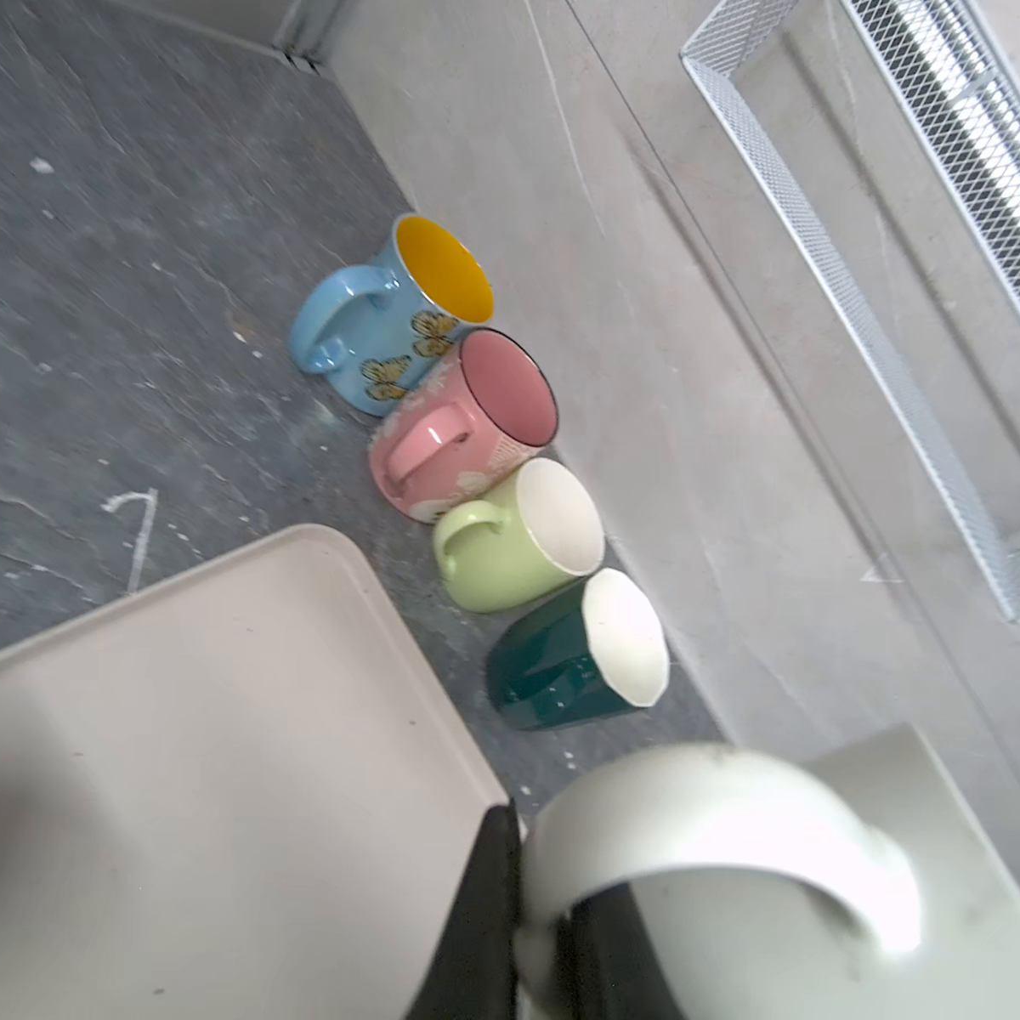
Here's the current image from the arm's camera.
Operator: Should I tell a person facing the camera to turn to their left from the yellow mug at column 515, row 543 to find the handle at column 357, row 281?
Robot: No
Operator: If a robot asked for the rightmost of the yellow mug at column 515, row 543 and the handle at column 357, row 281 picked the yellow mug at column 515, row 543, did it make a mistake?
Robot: No
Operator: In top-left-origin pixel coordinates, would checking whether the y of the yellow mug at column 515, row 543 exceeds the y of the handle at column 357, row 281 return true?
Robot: Yes
